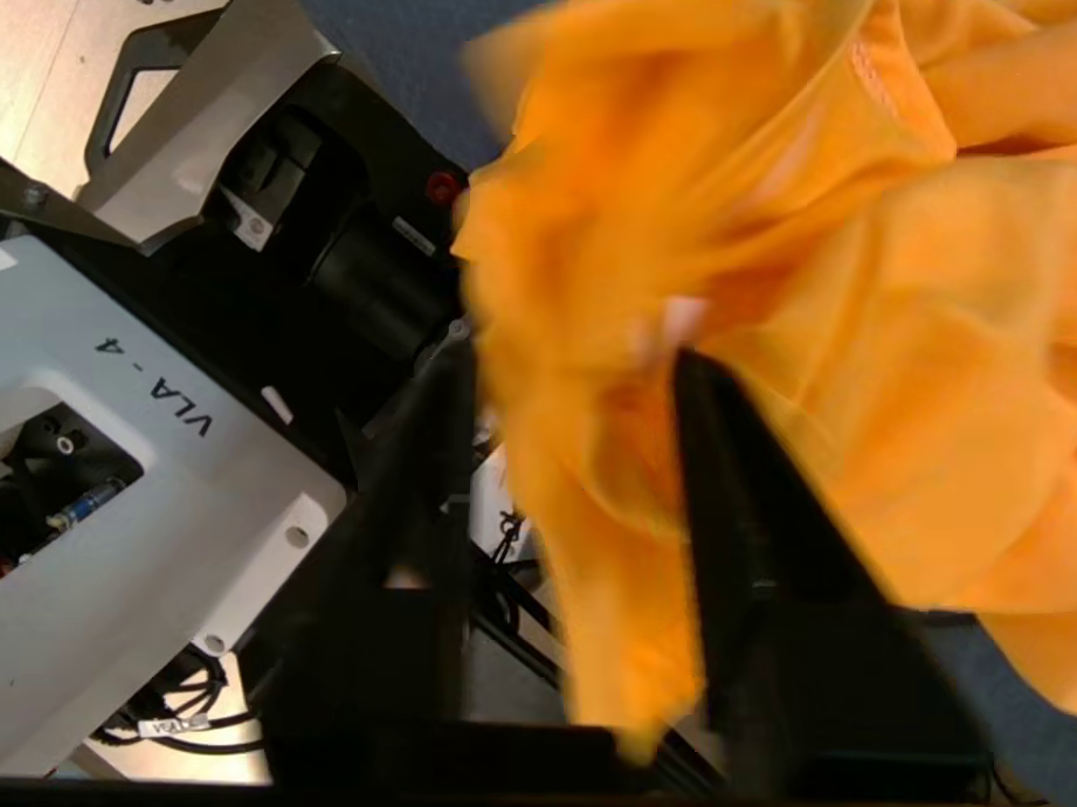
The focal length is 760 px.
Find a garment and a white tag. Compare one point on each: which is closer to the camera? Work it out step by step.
Garment: at (874, 180), depth ≈ 12.6 cm
White tag: at (161, 728), depth ≈ 43.3 cm
Compare the depths: 12.6 < 43.3
Closer: garment
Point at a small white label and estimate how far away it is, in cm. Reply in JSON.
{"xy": [406, 230], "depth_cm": 64.0}
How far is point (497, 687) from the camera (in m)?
0.36
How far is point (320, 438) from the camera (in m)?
0.37
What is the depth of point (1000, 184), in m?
0.12
